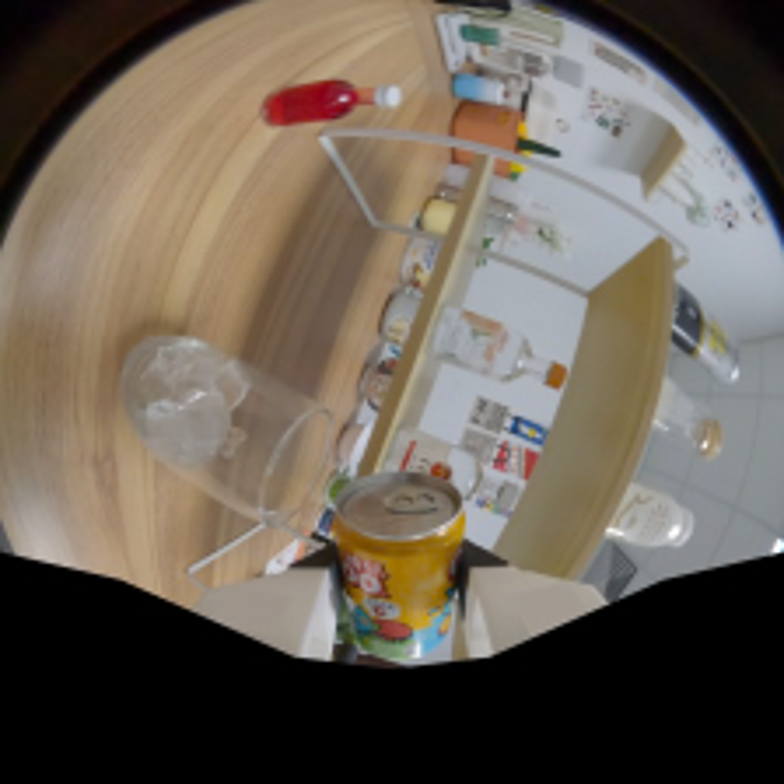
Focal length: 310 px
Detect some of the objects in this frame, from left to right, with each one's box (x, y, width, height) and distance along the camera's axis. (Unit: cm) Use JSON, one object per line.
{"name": "clear glass with ice", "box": [122, 336, 210, 196], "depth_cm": 11.1}
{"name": "small glass jar", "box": [336, 424, 38, 52], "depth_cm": 62.7}
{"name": "small glass jar", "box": [360, 340, 42, 73], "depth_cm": 59.0}
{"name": "small glass jar", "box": [382, 287, 38, 59], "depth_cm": 58.3}
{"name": "clear glass bottle", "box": [385, 427, 98, 70], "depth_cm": 20.2}
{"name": "small glass jar", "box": [399, 238, 42, 52], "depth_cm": 58.1}
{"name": "clear glass bottle", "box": [434, 304, 133, 84], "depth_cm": 18.5}
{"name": "clear glass bottle", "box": [434, 182, 84, 56], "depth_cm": 56.7}

